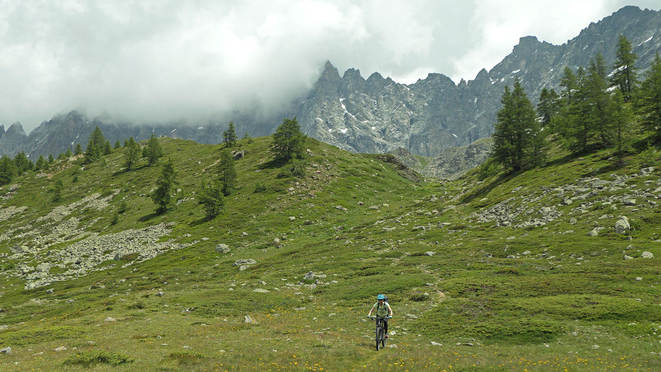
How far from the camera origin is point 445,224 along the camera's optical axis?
1869 inches

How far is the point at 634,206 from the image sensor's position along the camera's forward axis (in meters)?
30.1

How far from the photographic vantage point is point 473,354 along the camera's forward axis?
14539 mm

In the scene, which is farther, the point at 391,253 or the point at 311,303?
the point at 391,253

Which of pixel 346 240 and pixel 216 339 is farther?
pixel 346 240

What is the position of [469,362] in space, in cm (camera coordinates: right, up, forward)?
(606, -768, 1330)

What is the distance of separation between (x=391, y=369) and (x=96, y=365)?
12.8 meters

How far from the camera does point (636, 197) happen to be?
3123 centimetres

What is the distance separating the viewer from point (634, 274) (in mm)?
20297

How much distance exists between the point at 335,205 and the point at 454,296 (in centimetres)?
4960

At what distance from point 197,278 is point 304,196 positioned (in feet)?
131

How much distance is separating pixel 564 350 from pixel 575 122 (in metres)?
53.1

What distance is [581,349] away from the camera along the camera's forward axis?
14.0m

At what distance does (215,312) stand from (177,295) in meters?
8.08

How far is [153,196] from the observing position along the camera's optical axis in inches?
3036

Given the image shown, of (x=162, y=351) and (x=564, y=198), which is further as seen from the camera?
(x=564, y=198)

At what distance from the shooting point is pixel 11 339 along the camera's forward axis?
18672mm

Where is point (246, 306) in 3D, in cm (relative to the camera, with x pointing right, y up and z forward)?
(-719, -1039, 2623)

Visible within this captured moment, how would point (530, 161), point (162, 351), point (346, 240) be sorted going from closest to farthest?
point (162, 351)
point (346, 240)
point (530, 161)

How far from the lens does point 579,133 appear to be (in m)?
52.6

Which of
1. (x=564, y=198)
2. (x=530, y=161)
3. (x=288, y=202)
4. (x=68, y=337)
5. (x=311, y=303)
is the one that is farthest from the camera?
(x=288, y=202)

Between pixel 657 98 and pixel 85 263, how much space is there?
302 ft

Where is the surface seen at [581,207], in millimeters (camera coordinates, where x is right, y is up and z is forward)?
(28512, -2464, 34656)
